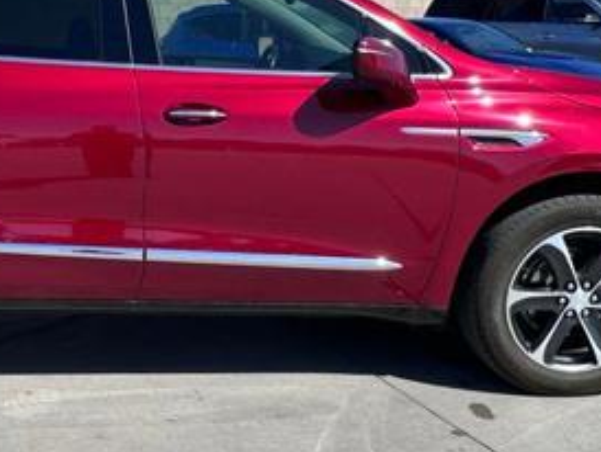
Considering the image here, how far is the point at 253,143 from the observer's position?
3.43 meters

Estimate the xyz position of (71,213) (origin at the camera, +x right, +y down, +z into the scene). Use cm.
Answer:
(-85, -4, 337)

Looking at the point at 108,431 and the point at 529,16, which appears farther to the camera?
the point at 529,16

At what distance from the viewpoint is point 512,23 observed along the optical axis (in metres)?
15.1

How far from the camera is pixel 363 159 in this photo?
3.54 metres

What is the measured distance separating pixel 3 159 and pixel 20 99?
23cm

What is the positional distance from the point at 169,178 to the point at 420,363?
1568 mm

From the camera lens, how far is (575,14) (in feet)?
48.7

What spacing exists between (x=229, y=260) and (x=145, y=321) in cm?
122

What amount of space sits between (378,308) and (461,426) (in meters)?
0.54

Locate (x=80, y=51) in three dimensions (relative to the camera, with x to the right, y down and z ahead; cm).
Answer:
(-82, -65, 337)

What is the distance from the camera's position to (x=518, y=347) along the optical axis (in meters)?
3.92

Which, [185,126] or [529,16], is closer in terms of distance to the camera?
[185,126]

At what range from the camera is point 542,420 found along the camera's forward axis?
3.84m

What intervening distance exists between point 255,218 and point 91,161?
2.15ft

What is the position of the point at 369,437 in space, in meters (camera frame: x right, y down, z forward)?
(0.25, 0.78, 3.53)

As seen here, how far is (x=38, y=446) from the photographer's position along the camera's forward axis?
3.23 meters

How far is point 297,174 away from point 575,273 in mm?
1231

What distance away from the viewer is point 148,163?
3361mm

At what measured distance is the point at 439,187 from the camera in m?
3.65

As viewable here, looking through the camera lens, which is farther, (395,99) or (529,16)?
(529,16)
